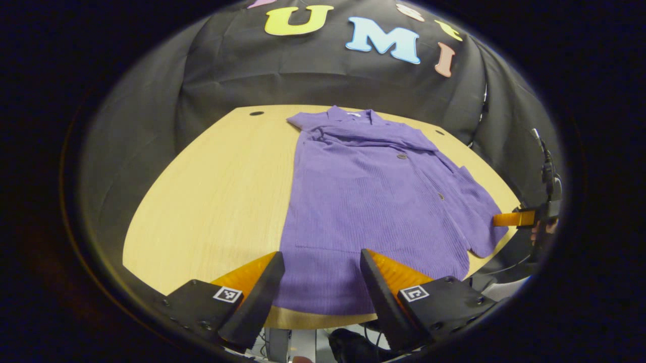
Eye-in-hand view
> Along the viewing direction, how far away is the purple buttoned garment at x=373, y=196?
Depth: 24.4 cm.
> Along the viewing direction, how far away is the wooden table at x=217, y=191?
Depth: 23.5 cm.
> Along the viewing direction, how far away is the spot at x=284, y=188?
Depth: 25.5 cm.
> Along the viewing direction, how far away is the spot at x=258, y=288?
Depth: 7.9 cm.
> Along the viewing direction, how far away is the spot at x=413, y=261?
Depth: 15.5 cm.
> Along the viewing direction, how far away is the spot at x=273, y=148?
Depth: 34.8 cm.
